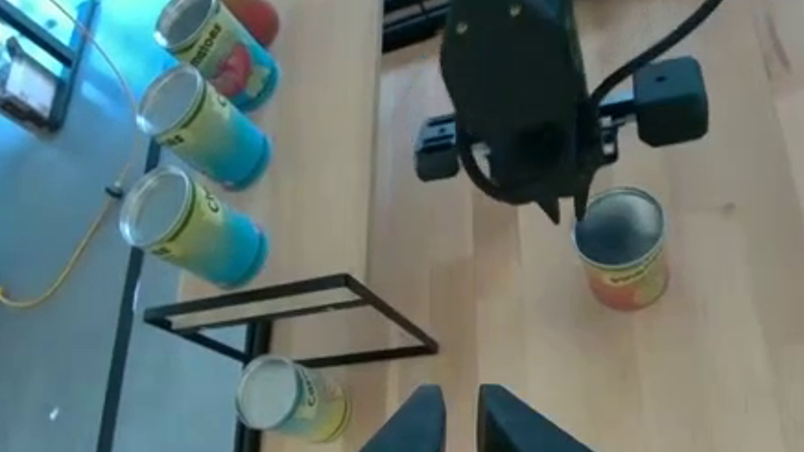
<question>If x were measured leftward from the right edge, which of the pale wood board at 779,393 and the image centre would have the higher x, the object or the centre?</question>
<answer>the centre</answer>
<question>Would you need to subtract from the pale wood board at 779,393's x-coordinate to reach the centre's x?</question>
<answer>yes</answer>
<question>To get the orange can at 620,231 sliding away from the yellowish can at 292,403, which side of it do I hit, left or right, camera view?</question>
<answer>left</answer>
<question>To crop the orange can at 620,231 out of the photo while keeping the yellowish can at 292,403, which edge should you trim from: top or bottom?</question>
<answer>top</answer>
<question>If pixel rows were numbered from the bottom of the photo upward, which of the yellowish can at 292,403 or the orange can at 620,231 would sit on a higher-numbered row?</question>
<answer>the orange can</answer>
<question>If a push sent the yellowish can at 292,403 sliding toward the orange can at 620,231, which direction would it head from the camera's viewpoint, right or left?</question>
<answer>right</answer>
